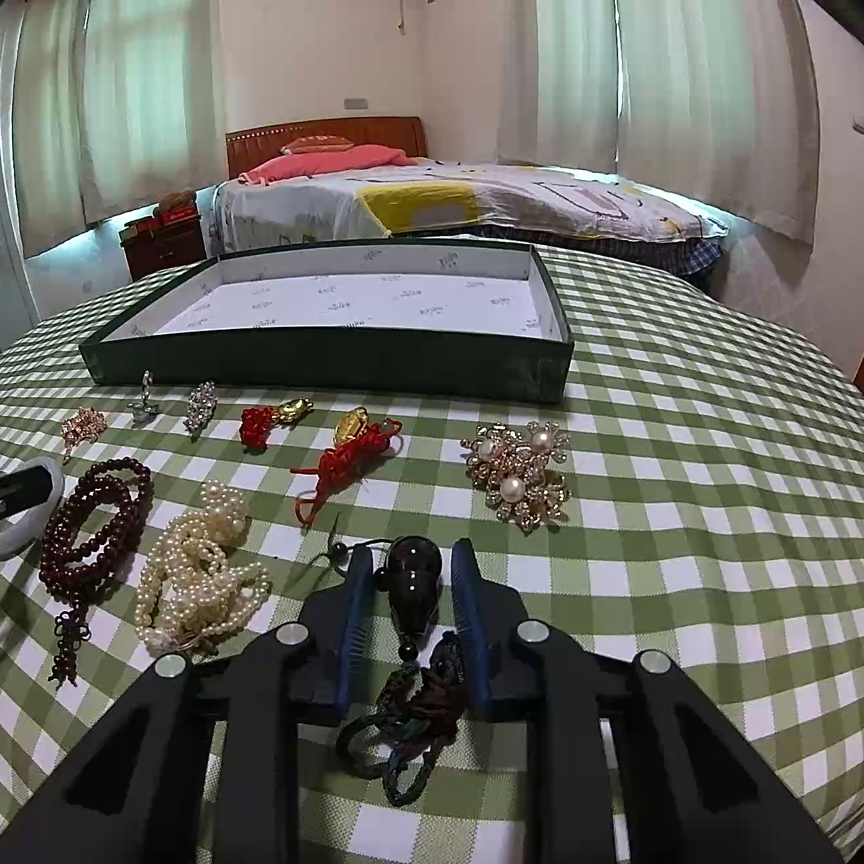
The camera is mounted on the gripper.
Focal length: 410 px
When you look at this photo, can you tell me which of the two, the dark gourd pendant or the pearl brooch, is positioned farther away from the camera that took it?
the pearl brooch
